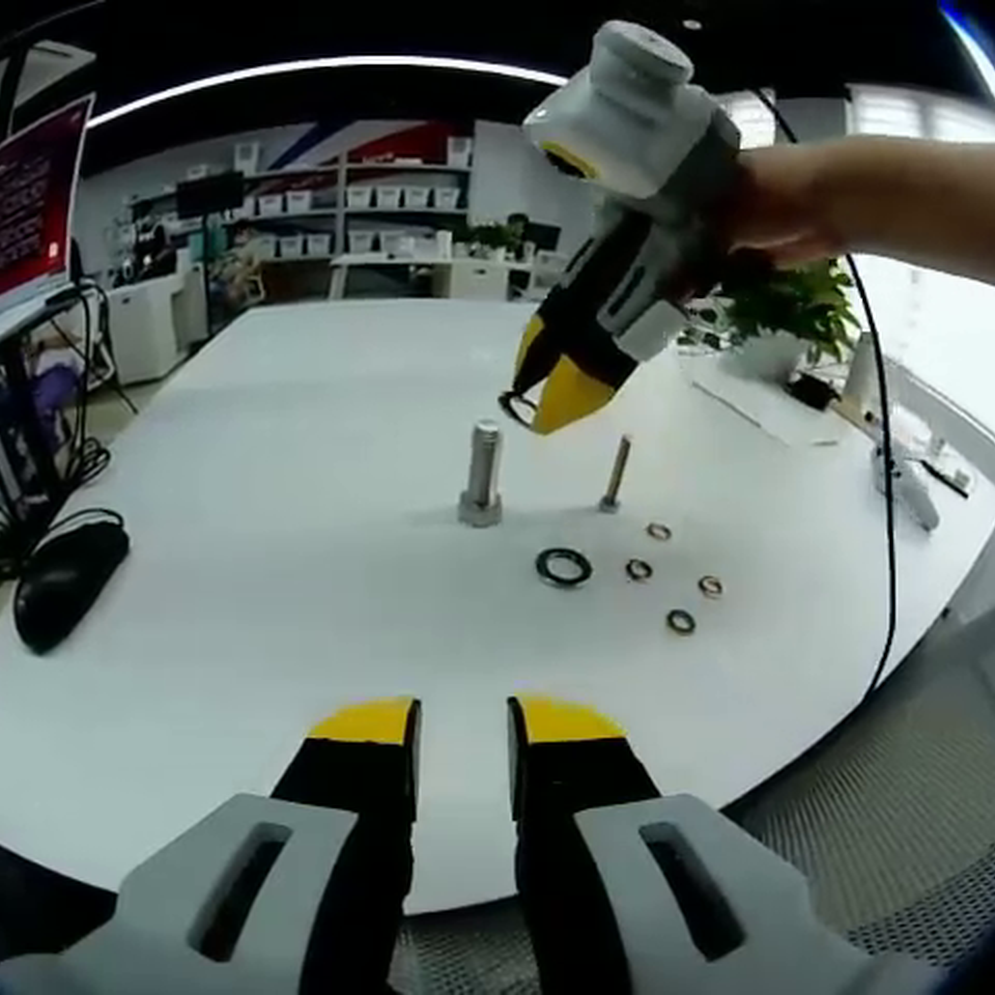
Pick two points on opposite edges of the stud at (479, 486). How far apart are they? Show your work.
True span: about 7.1 cm
Edges: (479, 421), (479, 525)
Apparent span = 525 - 421 = 104 px
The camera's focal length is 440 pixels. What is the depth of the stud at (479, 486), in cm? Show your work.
Depth = focal length * true span / apparent span = 440 * 7.1 / 104 = 30.0 cm
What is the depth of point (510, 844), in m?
0.133
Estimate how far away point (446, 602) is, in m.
0.240
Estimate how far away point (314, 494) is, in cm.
31.7
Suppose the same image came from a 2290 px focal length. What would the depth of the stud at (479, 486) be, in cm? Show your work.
Depth = focal length * true span / apparent span = 2290 * 7.1 / 104 = 156.3 cm
